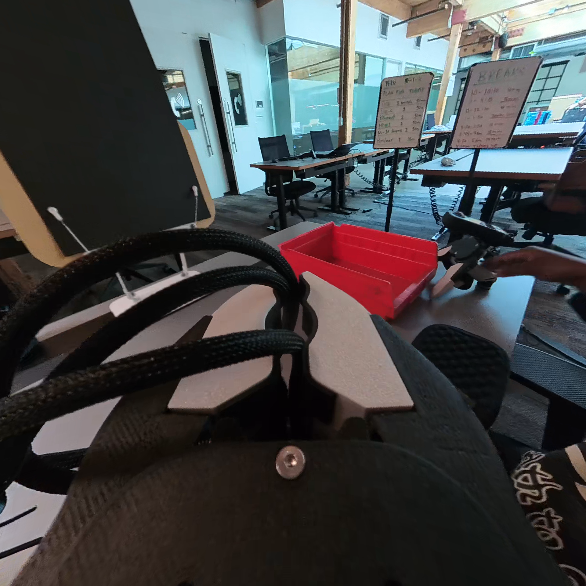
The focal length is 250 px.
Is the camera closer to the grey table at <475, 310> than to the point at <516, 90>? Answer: yes
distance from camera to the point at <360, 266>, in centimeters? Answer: 65.9 centimeters
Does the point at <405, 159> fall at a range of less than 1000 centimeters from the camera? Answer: yes
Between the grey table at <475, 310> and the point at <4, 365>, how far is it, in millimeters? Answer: 604 millimeters
